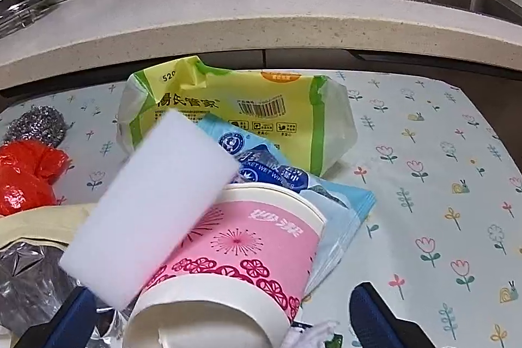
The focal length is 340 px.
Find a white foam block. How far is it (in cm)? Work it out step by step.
Position in the image: (157, 209)
Edge pixels: (110, 182), (182, 239)
Apparent size = sqrt((182 - 110)^2 + (239 - 182)^2) = 92 px
Physical size: about 3.0 cm
Distance = focal length * physical size / apparent size = 340 * 3.0 / 92 = 11.1 cm
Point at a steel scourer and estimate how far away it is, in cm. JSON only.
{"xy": [37, 124], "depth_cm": 32.3}
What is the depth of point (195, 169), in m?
0.104
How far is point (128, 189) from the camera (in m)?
0.103
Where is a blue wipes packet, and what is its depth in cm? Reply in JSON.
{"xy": [277, 171], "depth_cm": 19.2}
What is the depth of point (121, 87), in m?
0.407
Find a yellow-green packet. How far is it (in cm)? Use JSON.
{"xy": [238, 105], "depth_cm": 22.4}
